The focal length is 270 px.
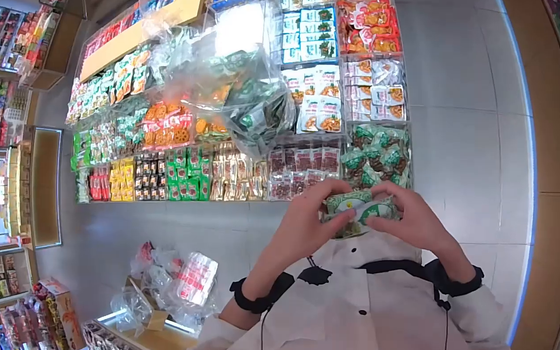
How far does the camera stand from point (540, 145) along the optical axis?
3.259 ft

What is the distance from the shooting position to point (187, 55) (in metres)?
0.825

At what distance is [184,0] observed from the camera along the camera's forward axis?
3.017 ft

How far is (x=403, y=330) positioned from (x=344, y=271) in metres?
0.170

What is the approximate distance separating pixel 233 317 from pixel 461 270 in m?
0.367

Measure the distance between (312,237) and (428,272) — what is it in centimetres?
22.5

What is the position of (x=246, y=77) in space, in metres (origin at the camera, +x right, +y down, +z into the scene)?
(-0.101, -0.285, 0.756)

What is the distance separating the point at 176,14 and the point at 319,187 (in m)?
0.870

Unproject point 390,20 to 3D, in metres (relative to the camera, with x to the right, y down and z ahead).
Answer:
(0.399, -0.600, 0.854)

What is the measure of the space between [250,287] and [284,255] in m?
0.074

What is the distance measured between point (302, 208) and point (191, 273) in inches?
69.49

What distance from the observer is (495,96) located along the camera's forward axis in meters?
1.194

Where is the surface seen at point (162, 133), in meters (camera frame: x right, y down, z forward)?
(-0.469, -0.173, 1.015)

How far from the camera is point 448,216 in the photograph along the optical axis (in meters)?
1.302

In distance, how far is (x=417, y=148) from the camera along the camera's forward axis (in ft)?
4.746

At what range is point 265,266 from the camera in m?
0.378

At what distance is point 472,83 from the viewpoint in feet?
4.122

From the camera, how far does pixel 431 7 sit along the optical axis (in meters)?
1.449
